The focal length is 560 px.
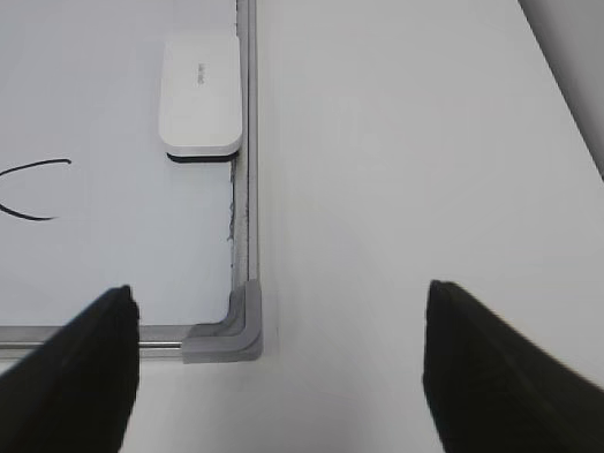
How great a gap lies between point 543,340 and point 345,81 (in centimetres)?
26.3

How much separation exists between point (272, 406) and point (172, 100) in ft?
0.766

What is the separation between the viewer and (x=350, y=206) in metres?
0.418

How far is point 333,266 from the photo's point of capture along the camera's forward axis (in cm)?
38.8

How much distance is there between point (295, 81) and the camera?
1.608 ft

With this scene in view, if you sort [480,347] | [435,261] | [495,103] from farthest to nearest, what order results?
[495,103], [435,261], [480,347]

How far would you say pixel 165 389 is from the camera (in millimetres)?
332

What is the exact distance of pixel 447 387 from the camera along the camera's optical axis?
11.0 cm

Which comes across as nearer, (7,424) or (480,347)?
(7,424)

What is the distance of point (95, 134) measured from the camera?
0.429 m

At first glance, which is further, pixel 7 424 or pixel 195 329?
pixel 195 329

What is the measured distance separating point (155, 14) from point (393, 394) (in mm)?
395

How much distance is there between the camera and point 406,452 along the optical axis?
32.4 cm

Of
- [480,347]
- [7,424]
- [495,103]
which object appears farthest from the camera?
[495,103]

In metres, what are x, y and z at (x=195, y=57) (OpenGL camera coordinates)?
(-0.088, 0.141, -0.462)

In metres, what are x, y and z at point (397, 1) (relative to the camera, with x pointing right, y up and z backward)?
(0.096, 0.227, -0.569)

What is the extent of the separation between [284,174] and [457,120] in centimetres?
16.0

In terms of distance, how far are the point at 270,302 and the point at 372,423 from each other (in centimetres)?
9.6

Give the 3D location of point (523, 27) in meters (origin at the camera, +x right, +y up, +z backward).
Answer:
(0.219, 0.197, -0.562)

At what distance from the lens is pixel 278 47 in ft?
1.688

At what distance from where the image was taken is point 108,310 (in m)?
0.103

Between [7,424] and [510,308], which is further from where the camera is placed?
[510,308]

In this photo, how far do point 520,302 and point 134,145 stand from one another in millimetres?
297
